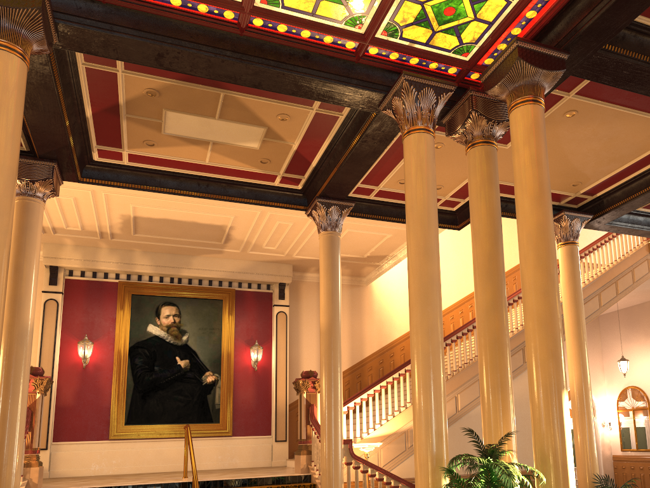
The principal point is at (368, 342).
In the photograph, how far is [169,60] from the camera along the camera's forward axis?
5.56 metres

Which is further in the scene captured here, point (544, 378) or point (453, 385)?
point (453, 385)

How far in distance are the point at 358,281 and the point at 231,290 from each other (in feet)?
11.2

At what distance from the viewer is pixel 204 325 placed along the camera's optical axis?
12748mm

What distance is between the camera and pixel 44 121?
6.52 m

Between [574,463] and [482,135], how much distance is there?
505 inches

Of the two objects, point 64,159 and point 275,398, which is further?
point 275,398

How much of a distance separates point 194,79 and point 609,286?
10226mm

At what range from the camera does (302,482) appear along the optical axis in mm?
9173

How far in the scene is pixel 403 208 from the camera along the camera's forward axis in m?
9.95

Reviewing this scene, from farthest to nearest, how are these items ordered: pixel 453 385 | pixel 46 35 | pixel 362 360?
pixel 362 360 > pixel 453 385 > pixel 46 35

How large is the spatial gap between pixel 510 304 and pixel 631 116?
4836mm

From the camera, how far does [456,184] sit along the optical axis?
9.22m

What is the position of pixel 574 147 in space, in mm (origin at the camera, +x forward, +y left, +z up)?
(8143, -2995, 2879)

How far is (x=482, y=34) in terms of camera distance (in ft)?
18.9

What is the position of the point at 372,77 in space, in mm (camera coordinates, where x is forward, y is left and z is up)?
(6152, -1, 2953)

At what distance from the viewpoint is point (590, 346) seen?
17335mm

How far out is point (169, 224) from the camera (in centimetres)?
1074

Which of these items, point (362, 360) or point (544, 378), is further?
point (362, 360)

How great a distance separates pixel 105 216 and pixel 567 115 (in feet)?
26.6

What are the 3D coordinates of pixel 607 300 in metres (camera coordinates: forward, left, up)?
(12.78, -5.53, 0.96)

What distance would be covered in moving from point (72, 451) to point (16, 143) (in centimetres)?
840

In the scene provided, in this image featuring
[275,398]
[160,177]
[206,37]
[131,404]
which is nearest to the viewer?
[206,37]
